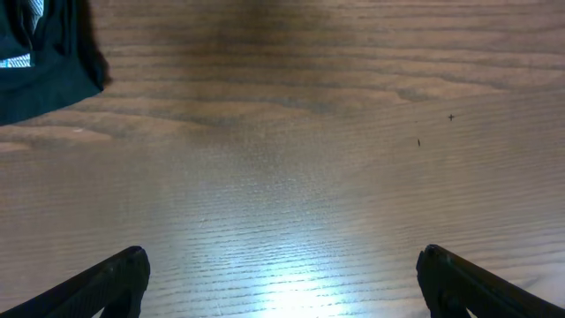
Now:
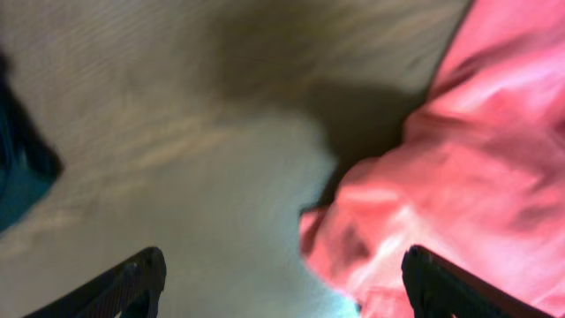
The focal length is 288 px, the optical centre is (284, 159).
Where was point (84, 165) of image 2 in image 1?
[135, 88]
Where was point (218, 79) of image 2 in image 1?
[303, 64]
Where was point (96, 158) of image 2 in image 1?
[153, 87]
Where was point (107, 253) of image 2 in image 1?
[123, 185]
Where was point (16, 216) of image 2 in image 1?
[31, 112]
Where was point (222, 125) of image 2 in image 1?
[292, 105]
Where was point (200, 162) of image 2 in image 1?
[260, 129]
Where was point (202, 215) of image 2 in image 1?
[243, 177]
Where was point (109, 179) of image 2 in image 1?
[159, 112]
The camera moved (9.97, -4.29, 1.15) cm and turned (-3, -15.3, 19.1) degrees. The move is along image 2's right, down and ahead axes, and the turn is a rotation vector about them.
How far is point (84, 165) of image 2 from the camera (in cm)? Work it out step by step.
Same point in image 1: (135, 88)
Lens distortion: small
With the camera's turn undone = (135, 88) rotated by (3, 15.3, -19.1) degrees = (205, 116)
Parallax in x = 205 - 84 = 121 px
Pixels from centre = 205 - 284 = -79 px
Depth = (focal length × move right - pixels from centre × move ahead) / parallax = (288 × 9.97 - (-79) × 1.15) / 121 = (2871.36 - (-90.85)) / 121 = 2962.21 / 121 = 24.5 cm
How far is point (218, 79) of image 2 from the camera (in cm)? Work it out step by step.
Same point in image 1: (303, 64)
Lens distortion: small
With the camera's turn undone = (303, 64) rotated by (3, 15.3, -19.1) degrees = (345, 29)
Parallax in x = 345 - 218 = 127 px
Pixels from centre = 345 - 284 = 61 px
Depth = (focal length × move right - pixels from centre × move ahead) / parallax = (288 × 9.97 - 61 × 1.15) / 127 = (2871.36 - 70.15) / 127 = 2801.21 / 127 = 22.1 cm
